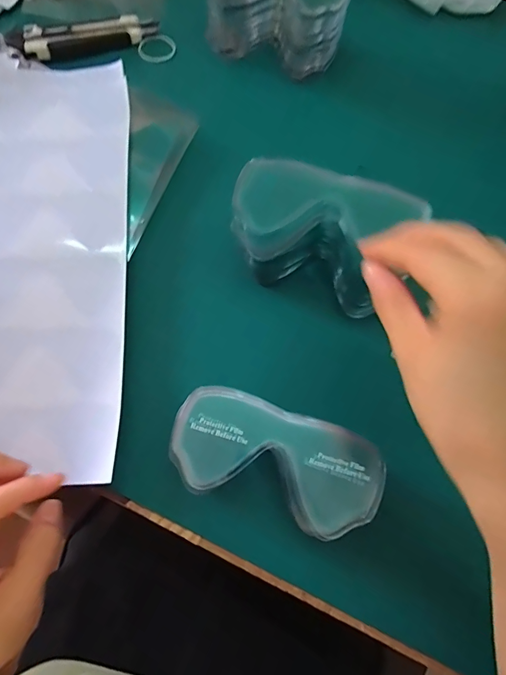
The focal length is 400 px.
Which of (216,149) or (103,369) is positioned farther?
(216,149)

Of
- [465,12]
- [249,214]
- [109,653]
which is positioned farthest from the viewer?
[465,12]

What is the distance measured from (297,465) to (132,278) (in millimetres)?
204

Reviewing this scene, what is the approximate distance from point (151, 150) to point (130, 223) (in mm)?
81

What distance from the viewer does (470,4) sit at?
0.441 m

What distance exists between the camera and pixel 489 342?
169 millimetres

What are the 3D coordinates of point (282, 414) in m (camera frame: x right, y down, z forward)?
(0.020, 0.054, 0.281)

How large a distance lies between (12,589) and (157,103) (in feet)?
1.383

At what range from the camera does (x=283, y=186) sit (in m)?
0.293

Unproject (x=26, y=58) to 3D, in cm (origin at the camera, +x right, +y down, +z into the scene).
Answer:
(-24.2, -29.6, 41.3)

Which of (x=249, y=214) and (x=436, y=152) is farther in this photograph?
(x=436, y=152)

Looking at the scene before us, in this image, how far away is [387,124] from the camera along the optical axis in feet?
1.529

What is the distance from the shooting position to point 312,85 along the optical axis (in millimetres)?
451

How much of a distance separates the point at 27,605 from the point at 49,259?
254 mm

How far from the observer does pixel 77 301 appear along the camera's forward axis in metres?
0.328

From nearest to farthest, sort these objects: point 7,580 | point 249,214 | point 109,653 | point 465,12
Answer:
point 7,580
point 249,214
point 109,653
point 465,12

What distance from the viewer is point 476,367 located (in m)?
0.171

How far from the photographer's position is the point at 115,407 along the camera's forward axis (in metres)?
0.305

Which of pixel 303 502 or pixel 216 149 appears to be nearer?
pixel 303 502

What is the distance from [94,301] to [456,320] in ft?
0.878

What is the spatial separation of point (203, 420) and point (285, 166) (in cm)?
19.3

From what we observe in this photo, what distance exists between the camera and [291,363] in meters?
0.355

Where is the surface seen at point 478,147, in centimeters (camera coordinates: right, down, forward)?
(24.4, -20.7, 44.9)
